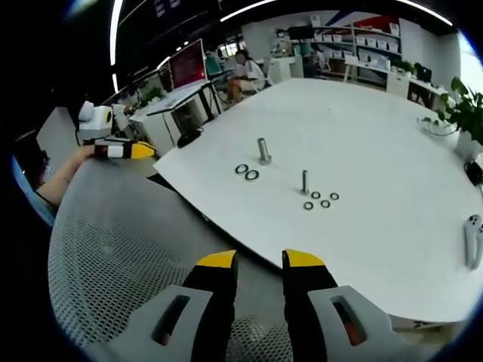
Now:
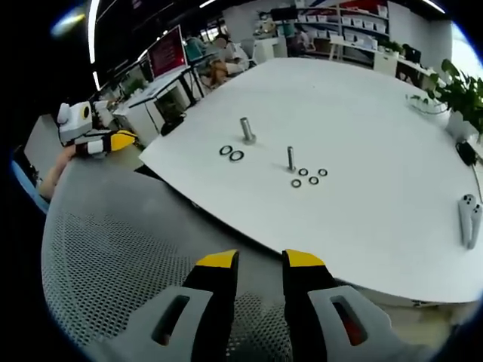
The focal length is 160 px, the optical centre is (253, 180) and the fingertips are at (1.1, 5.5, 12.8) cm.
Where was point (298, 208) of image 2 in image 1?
[308, 230]
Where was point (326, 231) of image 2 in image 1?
[334, 252]
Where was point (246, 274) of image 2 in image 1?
[250, 289]
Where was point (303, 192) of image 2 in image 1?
[314, 215]
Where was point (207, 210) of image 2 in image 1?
[218, 224]
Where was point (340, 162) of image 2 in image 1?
[352, 185]
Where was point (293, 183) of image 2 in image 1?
[305, 205]
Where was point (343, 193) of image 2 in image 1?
[353, 216]
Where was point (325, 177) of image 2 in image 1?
[337, 201]
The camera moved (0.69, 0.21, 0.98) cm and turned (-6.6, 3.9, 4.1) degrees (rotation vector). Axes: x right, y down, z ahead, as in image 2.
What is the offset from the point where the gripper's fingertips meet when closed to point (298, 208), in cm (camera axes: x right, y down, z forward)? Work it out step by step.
Same point in image 1: (308, 230)
Lens distortion: small
Corrected for the turn = (308, 230) rotated by (6.6, -3.9, -4.1) degrees = (297, 206)
Disparity in y = 206 − 208 = -2 px, too small to triangulate
Estimated depth ≈ 26.0 cm
Right of the camera ≈ 7.6 cm
Down from the camera ≈ 4.8 cm
Offset = (right, down, depth) − fingertips = (7.6, 4.8, 26.0) − (1.1, 5.5, 12.8) = (6.5, -0.7, 13.2) cm
Between the fingers? no
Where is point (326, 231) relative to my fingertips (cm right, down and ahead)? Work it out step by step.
Same point in image 1: (334, 252)
Lens distortion: too large to triangulate
Estimated depth ≈ 22.5 cm
Right of the camera ≈ 11.5 cm
Down from the camera ≈ 8.1 cm
Offset = (right, down, depth) − fingertips = (11.5, 8.1, 22.5) − (1.1, 5.5, 12.8) = (10.4, 2.6, 9.7) cm
Between the fingers? no
